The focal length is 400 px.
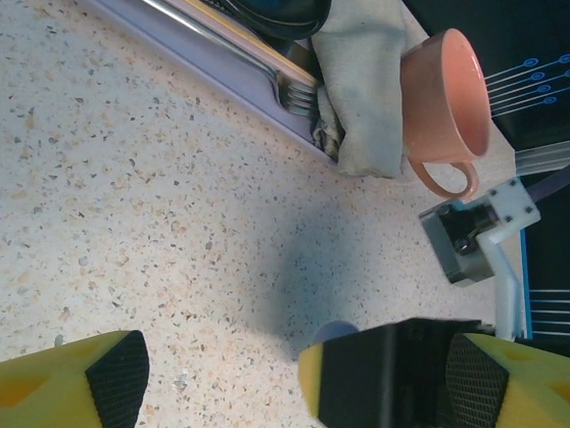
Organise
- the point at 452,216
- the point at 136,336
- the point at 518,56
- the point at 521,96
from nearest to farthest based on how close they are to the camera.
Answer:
the point at 136,336, the point at 452,216, the point at 518,56, the point at 521,96

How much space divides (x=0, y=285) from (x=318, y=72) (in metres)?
0.24

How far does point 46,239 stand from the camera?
0.17 m

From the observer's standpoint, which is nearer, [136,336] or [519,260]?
[136,336]

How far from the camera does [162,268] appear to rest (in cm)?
20.3

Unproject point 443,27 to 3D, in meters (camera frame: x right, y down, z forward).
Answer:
(0.206, -0.242, 0.504)

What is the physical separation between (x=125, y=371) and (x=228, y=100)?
0.19m

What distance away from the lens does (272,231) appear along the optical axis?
26.1cm

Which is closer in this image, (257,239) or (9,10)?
(9,10)

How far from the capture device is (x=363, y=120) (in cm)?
27.6

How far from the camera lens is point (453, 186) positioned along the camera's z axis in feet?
1.63

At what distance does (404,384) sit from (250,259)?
0.11 meters

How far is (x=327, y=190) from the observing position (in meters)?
0.31

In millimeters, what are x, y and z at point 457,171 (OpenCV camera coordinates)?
(226, -56, 515)

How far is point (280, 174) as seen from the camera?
10.73 inches

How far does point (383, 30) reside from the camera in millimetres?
317

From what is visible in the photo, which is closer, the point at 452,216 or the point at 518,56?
the point at 452,216

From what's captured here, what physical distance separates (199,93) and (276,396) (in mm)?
189

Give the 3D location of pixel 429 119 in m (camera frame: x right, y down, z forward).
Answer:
(0.119, -0.078, 0.324)

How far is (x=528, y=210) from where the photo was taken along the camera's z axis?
17.6 cm

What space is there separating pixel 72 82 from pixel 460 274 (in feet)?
0.67

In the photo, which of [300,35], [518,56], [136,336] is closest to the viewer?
[136,336]
